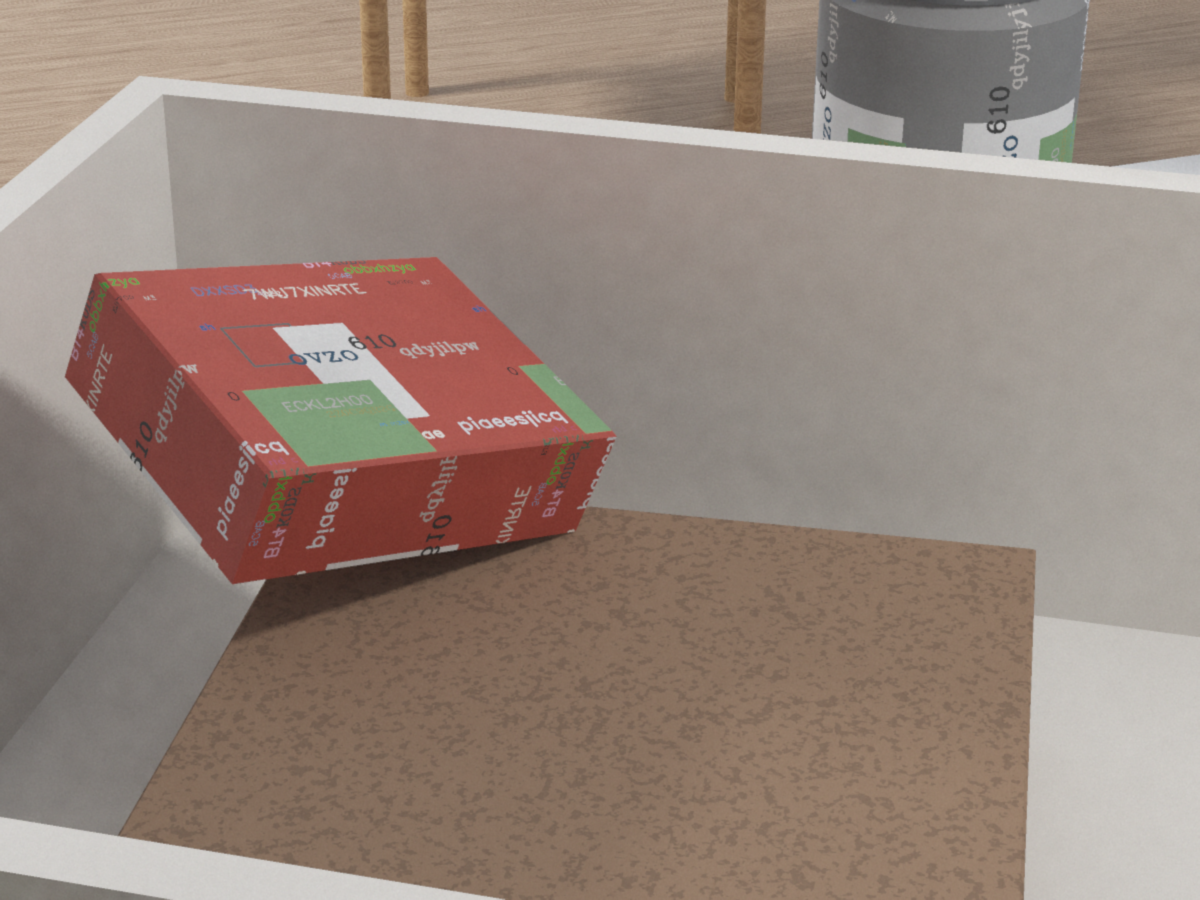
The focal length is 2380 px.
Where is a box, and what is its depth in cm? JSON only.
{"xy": [333, 412], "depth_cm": 48.6}
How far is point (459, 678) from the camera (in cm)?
48.2
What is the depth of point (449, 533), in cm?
50.5
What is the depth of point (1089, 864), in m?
0.512
